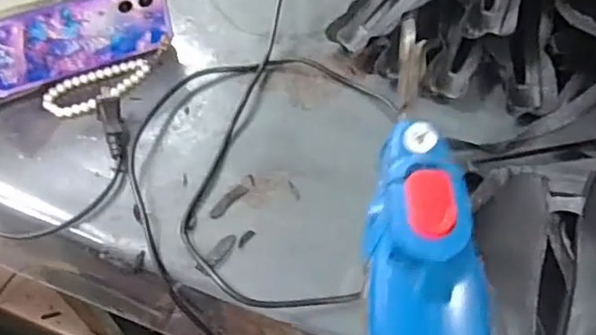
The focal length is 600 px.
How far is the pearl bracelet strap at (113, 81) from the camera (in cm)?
53.7
